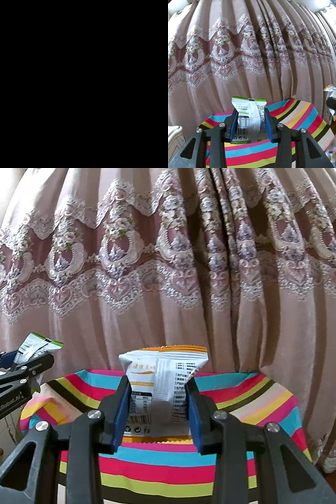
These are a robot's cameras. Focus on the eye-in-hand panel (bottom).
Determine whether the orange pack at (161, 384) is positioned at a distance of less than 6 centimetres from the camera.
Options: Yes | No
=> No
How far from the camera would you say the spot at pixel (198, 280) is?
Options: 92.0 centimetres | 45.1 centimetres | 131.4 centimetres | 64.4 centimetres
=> 64.4 centimetres
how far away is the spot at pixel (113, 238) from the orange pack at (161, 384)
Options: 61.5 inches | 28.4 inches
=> 28.4 inches
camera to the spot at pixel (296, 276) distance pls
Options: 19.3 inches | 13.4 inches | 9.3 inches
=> 19.3 inches
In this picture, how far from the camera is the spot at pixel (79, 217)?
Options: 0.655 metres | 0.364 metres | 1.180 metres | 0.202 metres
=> 0.655 metres
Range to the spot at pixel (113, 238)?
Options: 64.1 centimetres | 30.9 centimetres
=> 64.1 centimetres
